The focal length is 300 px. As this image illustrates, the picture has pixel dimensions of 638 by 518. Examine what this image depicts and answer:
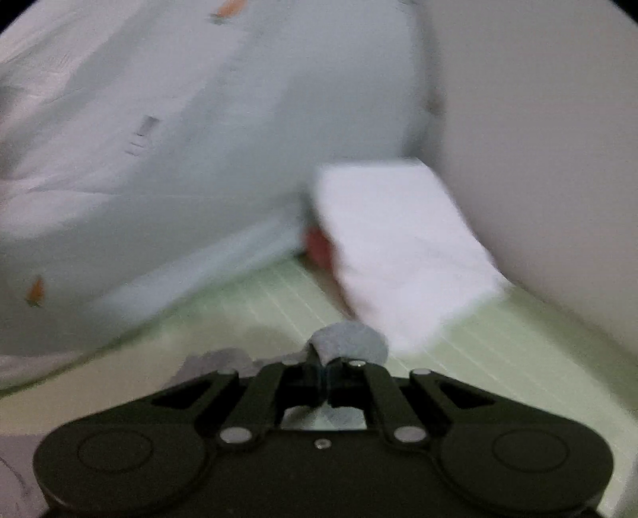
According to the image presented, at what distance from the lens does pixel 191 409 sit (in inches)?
2.42

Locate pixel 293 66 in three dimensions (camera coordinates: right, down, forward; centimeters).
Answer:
(-4.2, -27.5, 32.0)

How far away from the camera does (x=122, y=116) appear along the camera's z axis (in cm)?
24.3

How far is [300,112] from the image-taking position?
372mm

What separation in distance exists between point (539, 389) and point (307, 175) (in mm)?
448

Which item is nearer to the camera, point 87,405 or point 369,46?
point 87,405

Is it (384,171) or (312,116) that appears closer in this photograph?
(312,116)

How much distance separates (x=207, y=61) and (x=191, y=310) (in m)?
0.366

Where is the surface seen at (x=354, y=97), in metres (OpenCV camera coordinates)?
(0.046, -0.272, 0.395)

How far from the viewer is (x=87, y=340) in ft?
1.165

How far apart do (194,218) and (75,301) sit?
0.233 meters

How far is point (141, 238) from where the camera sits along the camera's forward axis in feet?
1.149

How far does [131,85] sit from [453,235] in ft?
1.520

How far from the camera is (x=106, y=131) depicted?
0.241 metres

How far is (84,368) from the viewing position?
326 mm

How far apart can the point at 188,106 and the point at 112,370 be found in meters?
0.371

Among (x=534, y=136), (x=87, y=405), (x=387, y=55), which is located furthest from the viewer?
(x=387, y=55)

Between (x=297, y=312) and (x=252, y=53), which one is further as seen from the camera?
(x=297, y=312)

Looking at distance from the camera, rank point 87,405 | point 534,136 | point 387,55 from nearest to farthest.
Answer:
1. point 87,405
2. point 534,136
3. point 387,55

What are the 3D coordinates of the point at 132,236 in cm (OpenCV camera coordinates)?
(-26.2, -5.1, 33.8)

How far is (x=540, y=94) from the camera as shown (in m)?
0.267

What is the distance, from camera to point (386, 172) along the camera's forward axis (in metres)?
0.446

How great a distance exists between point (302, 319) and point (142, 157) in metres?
0.300
